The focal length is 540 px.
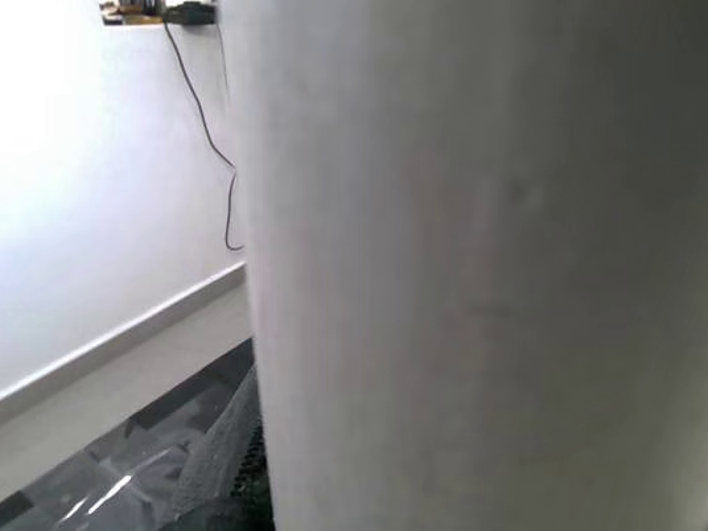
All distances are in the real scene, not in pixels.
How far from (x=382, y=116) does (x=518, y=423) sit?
0.03 meters

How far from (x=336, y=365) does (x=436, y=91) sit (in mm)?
23

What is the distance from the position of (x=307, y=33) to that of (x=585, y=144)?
19 mm

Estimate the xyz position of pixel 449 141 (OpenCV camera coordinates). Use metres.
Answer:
(0.006, -0.008, 0.034)

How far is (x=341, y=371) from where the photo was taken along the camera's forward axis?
0.04 metres

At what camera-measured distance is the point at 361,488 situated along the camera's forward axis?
0.162 ft

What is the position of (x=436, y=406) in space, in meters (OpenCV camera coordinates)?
(0.006, 0.011, 0.041)

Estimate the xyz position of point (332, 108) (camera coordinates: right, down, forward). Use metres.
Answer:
(-0.001, -0.010, 0.036)

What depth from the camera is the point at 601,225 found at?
3.4 cm

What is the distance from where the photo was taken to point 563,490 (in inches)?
1.75

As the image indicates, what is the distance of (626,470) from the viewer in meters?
0.04

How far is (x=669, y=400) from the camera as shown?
1.61 inches

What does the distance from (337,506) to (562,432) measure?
0.078ft

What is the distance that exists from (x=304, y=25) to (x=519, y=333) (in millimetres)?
25

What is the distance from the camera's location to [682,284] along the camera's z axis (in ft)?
0.12

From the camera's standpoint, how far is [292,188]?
4.0 cm

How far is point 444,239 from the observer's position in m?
0.04
